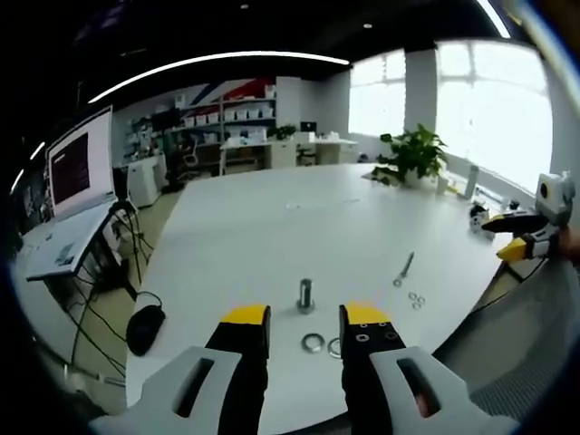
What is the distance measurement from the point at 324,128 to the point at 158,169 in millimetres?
4497

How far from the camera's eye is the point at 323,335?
0.264 metres

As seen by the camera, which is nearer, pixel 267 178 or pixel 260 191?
pixel 260 191

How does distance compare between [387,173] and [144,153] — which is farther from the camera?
[144,153]

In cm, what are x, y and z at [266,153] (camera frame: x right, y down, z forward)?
(-67.4, -125.9, 340.7)

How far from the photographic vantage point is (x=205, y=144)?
4439mm

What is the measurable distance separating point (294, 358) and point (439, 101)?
10.608ft

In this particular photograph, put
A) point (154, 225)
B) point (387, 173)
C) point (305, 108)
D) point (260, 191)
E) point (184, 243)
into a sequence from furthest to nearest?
point (305, 108) > point (154, 225) > point (387, 173) > point (260, 191) > point (184, 243)

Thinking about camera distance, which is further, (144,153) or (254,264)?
(144,153)

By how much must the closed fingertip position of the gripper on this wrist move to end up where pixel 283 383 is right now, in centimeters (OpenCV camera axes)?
(-2.4, 17.2, 6.6)

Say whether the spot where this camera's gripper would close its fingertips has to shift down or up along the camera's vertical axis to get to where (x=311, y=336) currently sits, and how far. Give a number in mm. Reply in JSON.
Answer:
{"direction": "down", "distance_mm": 132}

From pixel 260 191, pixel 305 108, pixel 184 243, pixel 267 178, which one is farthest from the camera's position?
pixel 305 108

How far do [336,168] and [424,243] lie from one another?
877 millimetres

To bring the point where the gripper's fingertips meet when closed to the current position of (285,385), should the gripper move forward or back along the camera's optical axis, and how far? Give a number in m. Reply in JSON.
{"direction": "forward", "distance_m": 0.064}

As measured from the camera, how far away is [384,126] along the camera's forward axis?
316.7cm

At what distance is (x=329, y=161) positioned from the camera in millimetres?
3723

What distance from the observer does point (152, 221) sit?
7.188 feet

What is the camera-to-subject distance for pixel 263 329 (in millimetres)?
80

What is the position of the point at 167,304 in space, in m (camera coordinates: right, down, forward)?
(-0.270, 0.168, 0.284)

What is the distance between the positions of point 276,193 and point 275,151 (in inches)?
91.90

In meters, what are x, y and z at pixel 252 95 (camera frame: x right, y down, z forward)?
(-1.455, -3.610, 4.548)

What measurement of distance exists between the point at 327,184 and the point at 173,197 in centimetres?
332.8

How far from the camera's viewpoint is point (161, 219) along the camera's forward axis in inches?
88.48

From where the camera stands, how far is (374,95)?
3.154m

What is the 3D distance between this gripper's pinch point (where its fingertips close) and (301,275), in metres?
0.270

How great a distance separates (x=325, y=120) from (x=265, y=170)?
470.3 centimetres

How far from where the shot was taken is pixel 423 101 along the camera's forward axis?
204.7cm
